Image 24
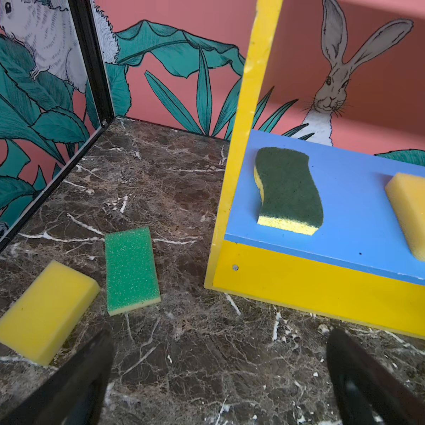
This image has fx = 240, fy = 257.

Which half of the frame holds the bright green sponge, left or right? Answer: left
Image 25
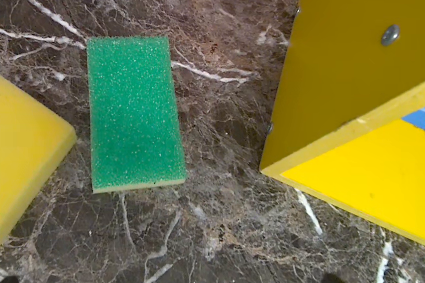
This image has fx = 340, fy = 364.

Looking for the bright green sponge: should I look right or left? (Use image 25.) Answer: left
